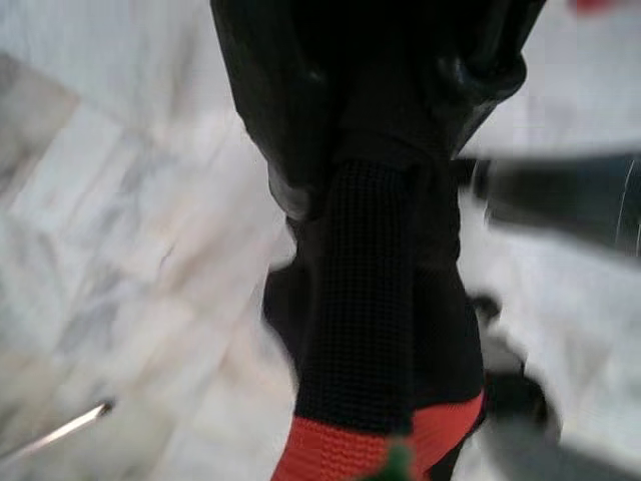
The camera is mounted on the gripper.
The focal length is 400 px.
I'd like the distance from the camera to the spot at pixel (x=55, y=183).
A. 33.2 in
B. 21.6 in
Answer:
A. 33.2 in
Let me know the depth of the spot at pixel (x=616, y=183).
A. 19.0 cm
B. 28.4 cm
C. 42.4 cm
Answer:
B. 28.4 cm
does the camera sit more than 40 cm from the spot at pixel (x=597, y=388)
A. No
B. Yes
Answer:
B. Yes
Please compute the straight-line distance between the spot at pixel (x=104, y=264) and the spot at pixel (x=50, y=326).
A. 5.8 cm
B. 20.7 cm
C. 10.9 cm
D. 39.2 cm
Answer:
B. 20.7 cm
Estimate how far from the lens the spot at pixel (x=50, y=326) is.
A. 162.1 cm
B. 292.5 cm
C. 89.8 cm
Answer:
C. 89.8 cm
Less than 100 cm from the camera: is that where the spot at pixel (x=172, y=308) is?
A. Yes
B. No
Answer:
A. Yes
